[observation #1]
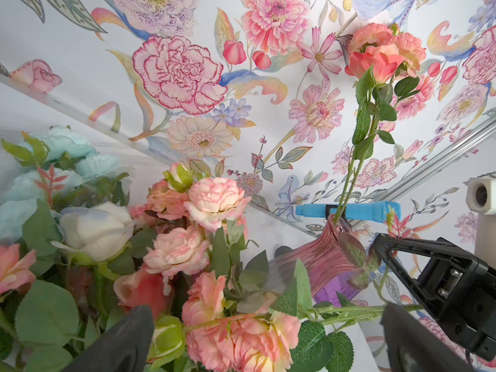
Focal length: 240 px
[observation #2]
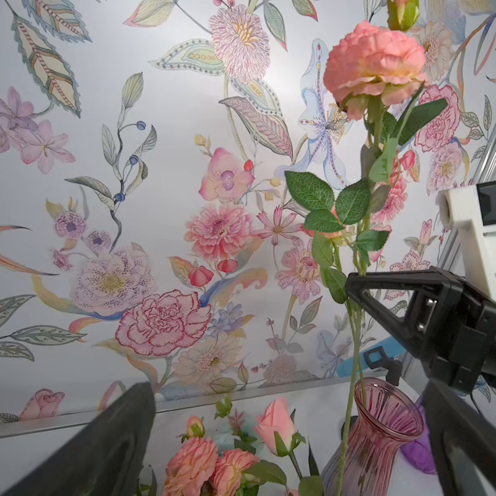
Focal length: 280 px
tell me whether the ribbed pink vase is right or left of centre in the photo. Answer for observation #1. right
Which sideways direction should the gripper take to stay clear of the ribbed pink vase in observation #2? left
